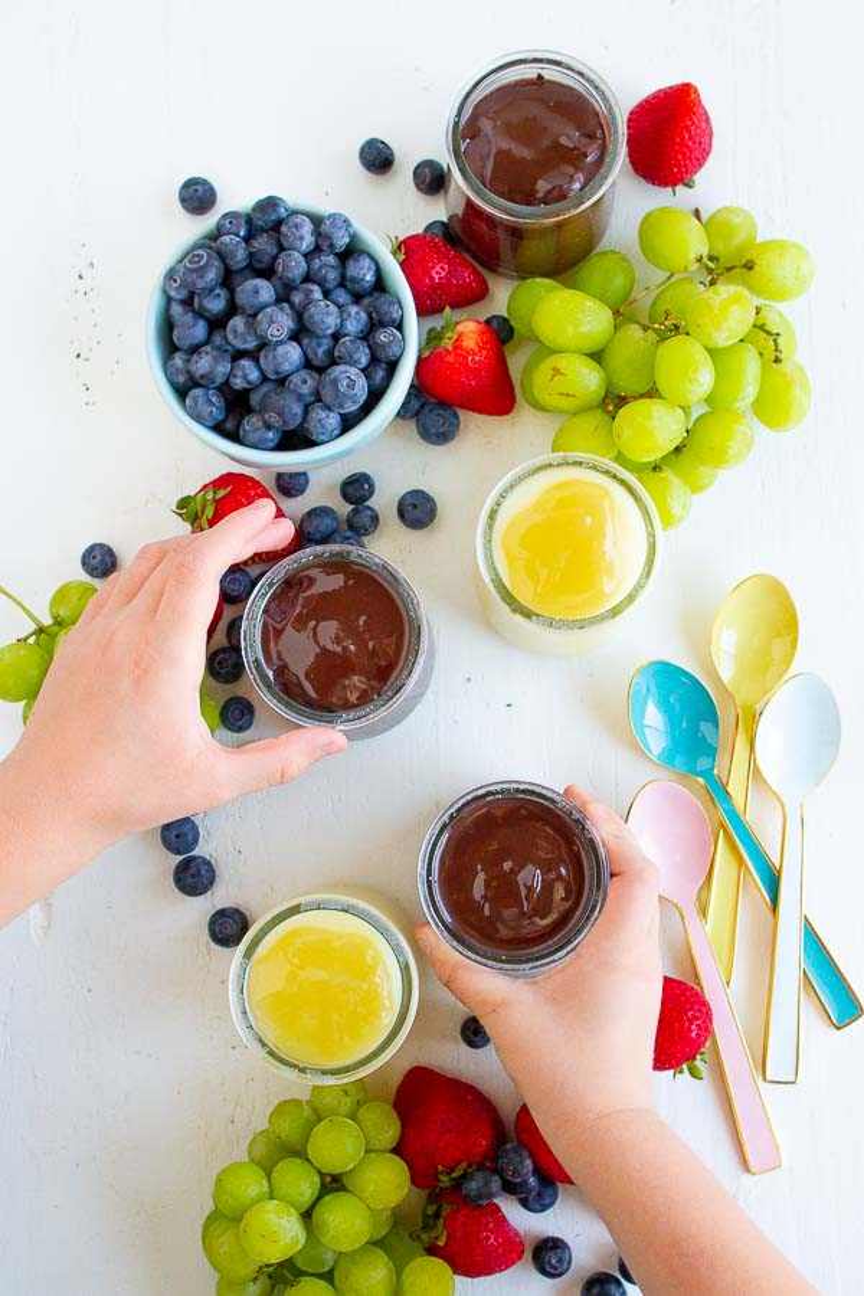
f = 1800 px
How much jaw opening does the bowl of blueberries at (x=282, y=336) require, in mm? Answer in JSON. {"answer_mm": 92}
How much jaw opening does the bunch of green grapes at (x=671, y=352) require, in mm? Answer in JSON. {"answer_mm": 88}
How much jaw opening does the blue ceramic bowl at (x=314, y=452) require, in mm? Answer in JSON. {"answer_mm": 89}
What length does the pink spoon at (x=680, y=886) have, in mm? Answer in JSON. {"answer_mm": 145}
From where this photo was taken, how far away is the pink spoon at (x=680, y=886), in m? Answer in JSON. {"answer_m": 0.643}
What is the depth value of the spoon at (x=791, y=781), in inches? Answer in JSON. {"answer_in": 25.5}
